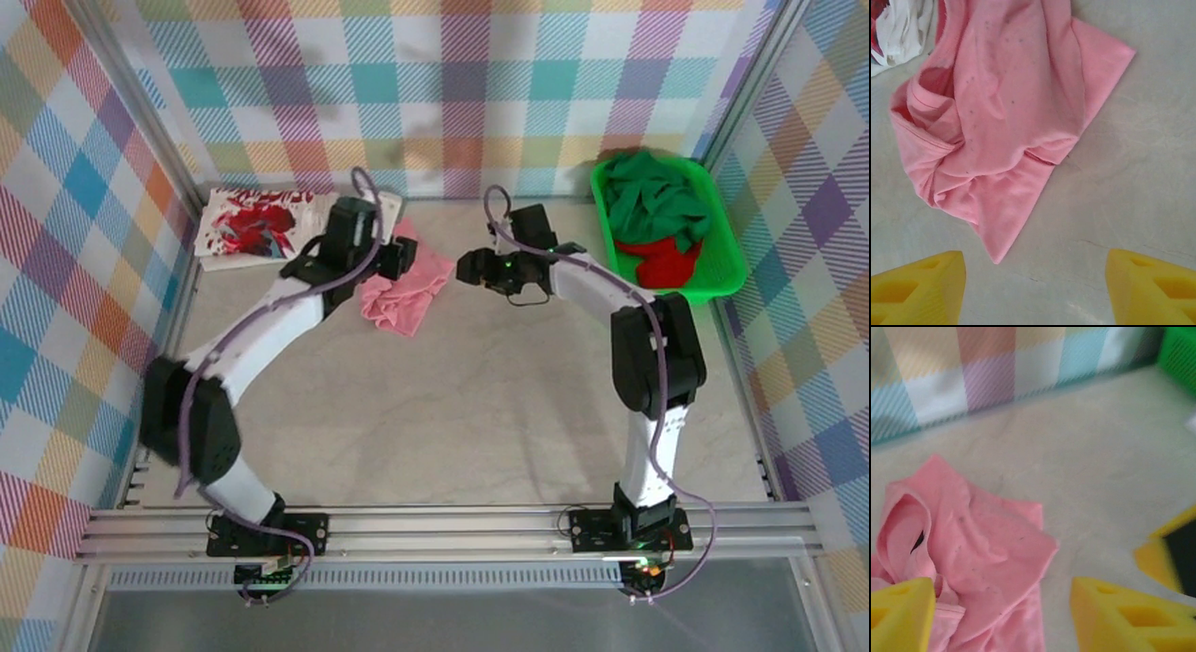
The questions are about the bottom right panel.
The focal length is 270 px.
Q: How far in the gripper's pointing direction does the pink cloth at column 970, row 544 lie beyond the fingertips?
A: The remaining forward travel before the fingers are even with the pink cloth at column 970, row 544 is 160 mm.
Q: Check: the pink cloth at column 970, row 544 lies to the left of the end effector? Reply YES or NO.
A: YES
